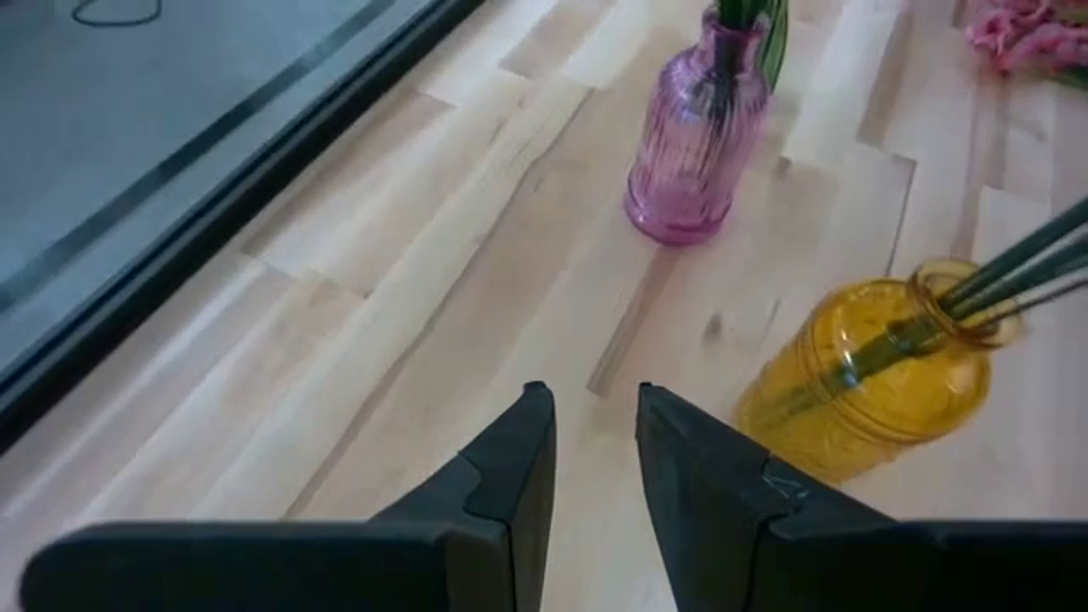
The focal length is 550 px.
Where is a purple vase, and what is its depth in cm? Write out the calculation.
Location: (708, 102)
Edge pixels: (648, 114), (751, 144)
Apparent size = √((751 − 648)² + (144 − 114)²) = 107 px
Real size ≈ 5.5 cm
Distance from the camera = focal length × real size / apparent size = 550 × 5.5 / 107 = 28.3 cm
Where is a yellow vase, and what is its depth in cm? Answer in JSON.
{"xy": [862, 391], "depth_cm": 19.7}
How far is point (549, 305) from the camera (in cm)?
31.4
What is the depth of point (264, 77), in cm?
170.0
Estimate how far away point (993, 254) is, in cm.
34.2
